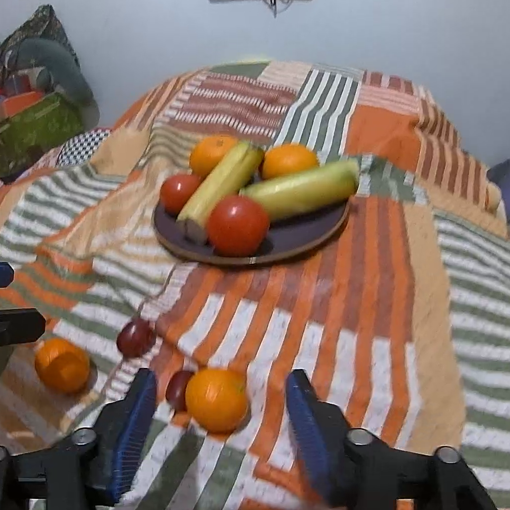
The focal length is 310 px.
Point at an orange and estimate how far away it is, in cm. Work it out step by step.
Pixel: (217, 403)
Endpoints: (217, 368), (217, 433)
Apparent size = 433 − 368 = 65 px
True size ≈ 3.3 cm
Depth = focal length × true size / apparent size = 310 × 3.3 / 65 = 15.7 cm
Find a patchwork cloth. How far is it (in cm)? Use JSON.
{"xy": [419, 323], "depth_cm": 19.0}
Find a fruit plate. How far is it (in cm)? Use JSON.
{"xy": [293, 237], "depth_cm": 24.8}
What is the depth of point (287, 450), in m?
0.144
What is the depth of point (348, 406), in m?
0.150
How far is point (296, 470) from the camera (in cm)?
13.6
